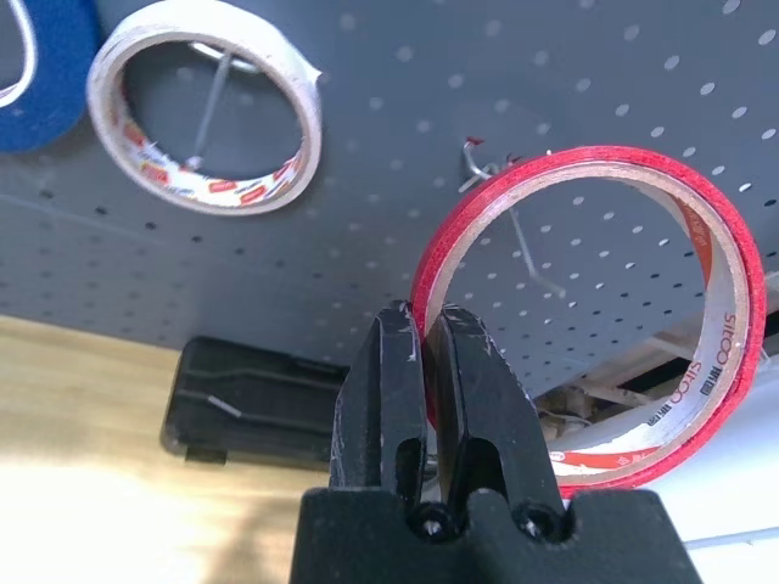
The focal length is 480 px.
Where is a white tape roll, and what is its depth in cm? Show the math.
Pixel: (214, 23)
Endpoints: (89, 107), (319, 107)
Span in pixels = 319 - 89 = 230 px
Actual span ≈ 8.7 cm
Depth = focal length · actual span / span in pixels = 480 · 8.7 / 230 = 18.2 cm
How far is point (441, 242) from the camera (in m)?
0.123
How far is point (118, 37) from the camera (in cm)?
16.0
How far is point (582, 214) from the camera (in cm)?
26.3
